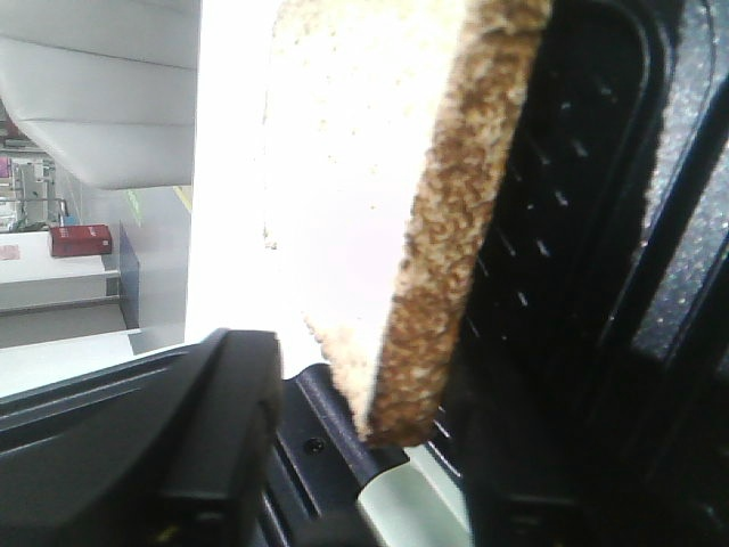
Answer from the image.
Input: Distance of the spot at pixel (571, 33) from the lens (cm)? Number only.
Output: 11.6
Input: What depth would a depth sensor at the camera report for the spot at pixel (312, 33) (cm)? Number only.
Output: 13.2
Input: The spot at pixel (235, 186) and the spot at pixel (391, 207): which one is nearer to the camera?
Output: spot at pixel (391, 207)
